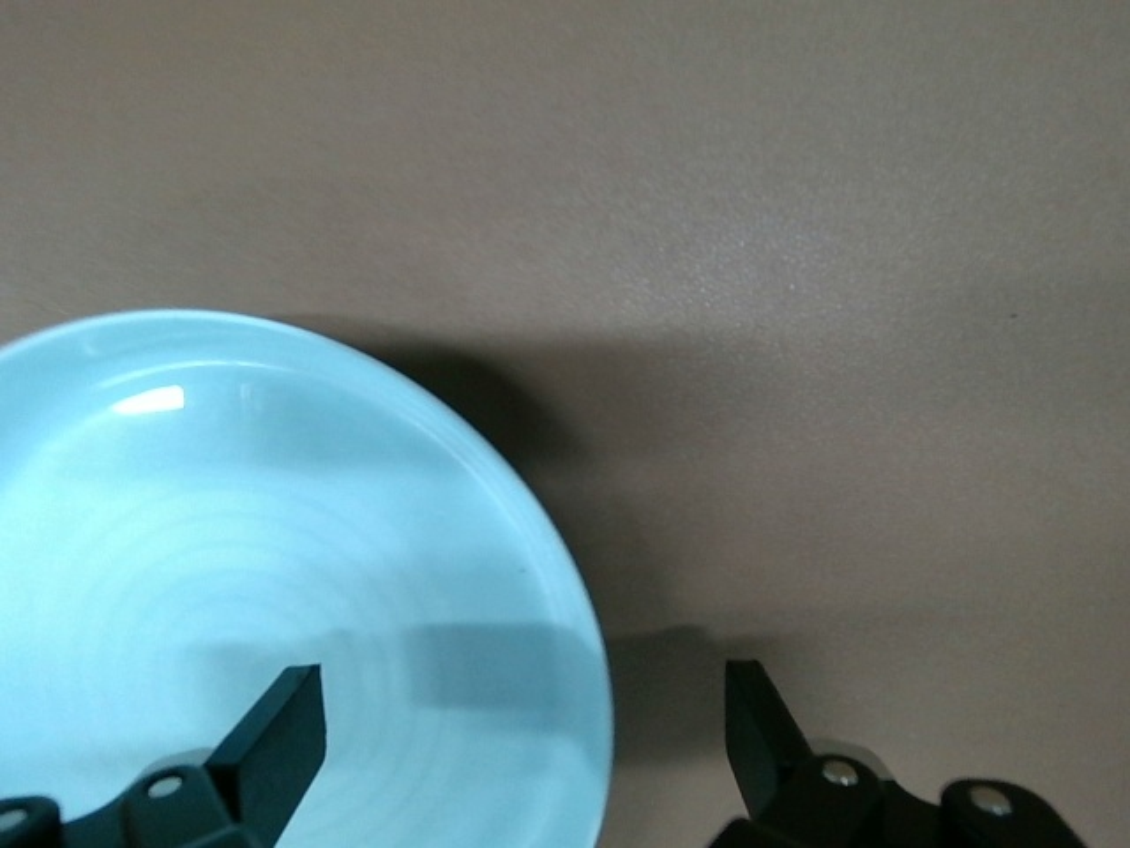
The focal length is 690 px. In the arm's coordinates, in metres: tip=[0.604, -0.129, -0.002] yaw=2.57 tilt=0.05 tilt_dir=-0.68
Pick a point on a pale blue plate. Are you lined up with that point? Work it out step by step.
Pale blue plate: at (267, 546)
Going straight down, the gripper lands at: (524, 675)
Error right in the picture ≈ -0.059 m
Error up in the picture ≈ 0.032 m
Picture right, in the arm's axes = (cos(yaw), sin(yaw)) = (cos(2.57), sin(2.57)) = (-0.841, 0.541)
Picture up, in the arm's axes = (-sin(yaw), cos(yaw)) = (-0.541, -0.841)
Move = error right × picture right + error up × picture up = -0.059 × (-0.841, 0.541) + 0.032 × (-0.541, -0.841) = (0.032, -0.059) m
Target = tip + move = (0.604, -0.129) + (0.032, -0.059) = (0.636, -0.188) m
Distance to move = √(0.032² + (-0.059)²) = 0.067 m
Lined up (within 0.02 m)? 0.067 ≥ 0.02, so no
